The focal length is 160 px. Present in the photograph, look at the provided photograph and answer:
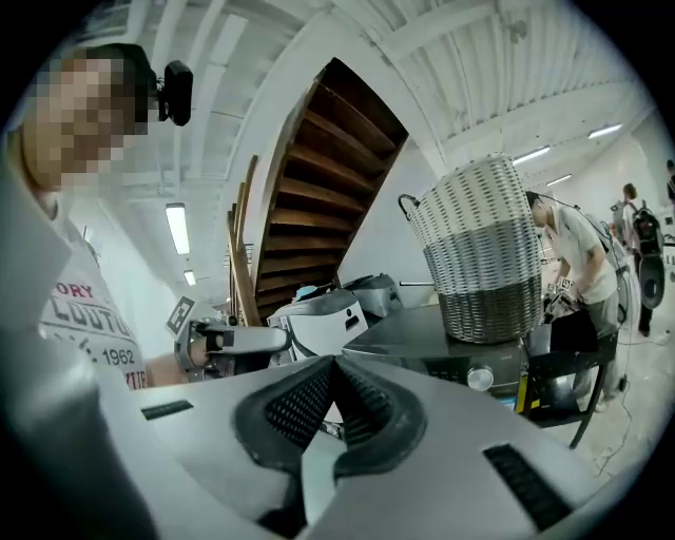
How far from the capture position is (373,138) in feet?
4.260

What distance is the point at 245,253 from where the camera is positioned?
5.498 ft

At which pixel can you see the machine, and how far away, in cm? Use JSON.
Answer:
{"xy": [443, 342], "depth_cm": 39.7}

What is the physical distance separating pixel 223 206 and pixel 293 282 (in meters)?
1.270

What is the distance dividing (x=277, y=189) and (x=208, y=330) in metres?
1.187

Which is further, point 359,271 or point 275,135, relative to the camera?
point 359,271

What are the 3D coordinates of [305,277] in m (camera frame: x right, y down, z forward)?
(-0.437, 0.023, 2.161)

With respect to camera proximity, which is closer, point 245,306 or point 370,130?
point 370,130

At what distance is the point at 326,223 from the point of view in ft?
5.543

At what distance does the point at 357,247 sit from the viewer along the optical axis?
2.125 metres

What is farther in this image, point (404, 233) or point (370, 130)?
point (404, 233)

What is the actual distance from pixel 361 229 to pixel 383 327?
157.1cm

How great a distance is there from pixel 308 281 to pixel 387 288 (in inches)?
43.36

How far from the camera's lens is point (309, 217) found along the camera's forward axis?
1534 millimetres

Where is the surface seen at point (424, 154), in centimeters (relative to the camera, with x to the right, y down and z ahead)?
(98.3, -137.1, 140.1)

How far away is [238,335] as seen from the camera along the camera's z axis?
17.0cm

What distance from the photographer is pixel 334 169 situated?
127.8cm

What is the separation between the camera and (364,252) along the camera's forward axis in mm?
2070
